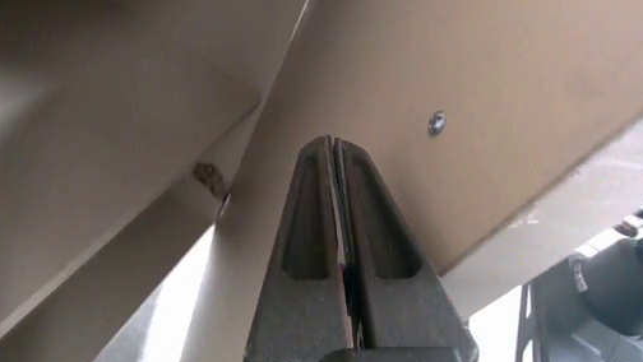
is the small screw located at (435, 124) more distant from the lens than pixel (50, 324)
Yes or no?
no
